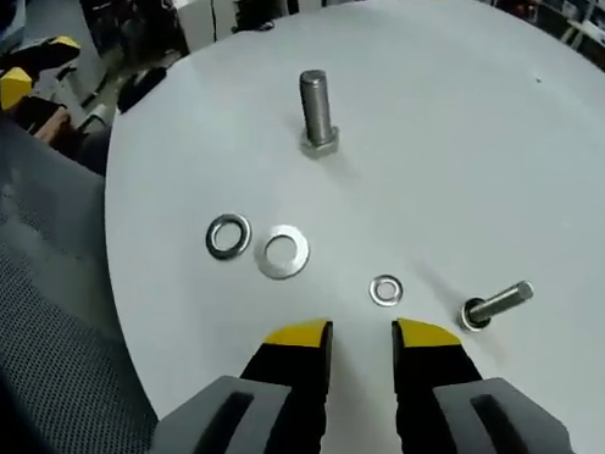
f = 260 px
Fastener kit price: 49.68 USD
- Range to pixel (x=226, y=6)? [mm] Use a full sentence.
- The range from the camera to pixel (x=226, y=6) is 1396 mm.
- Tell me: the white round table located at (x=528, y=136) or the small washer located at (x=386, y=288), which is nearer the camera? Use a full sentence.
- Between the white round table located at (x=528, y=136) and the small washer located at (x=386, y=288), the lens is nearest to the small washer.
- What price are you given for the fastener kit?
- The fastener kit is priced at 49.68 USD.
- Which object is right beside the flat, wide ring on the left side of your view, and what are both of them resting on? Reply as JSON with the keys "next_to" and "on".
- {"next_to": "a thicker, darker-edged ring", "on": "white table"}
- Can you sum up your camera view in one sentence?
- My yellow-tipped gripper fingers are over a white table with some bolts and washers lying on it.
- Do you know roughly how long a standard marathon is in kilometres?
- A standard marathon is about 42.2 kilometres long.
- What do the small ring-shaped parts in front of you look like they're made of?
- They look like they're made of metal.
